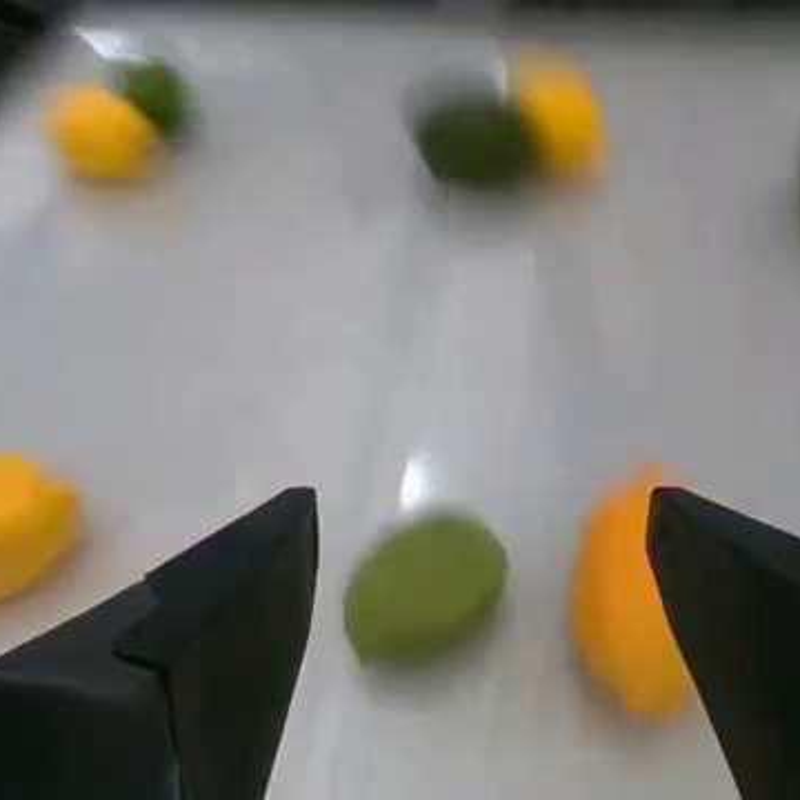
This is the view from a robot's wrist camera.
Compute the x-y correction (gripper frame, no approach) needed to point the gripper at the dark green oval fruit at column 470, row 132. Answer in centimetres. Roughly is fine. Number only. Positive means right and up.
2, 6
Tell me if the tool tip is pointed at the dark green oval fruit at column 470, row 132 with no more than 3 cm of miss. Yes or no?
No
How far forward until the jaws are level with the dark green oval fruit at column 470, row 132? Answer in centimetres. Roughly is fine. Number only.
31
